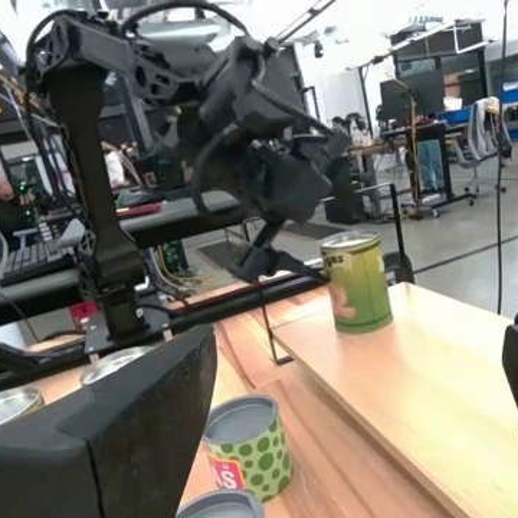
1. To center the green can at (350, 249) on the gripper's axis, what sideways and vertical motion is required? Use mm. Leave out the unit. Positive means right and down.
[18, 107]
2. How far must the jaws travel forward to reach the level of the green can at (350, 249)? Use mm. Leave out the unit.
372
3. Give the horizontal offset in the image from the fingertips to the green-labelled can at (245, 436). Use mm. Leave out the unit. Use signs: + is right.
-69
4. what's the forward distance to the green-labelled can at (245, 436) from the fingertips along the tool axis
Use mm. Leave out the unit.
183
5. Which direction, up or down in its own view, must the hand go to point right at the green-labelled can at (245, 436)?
down
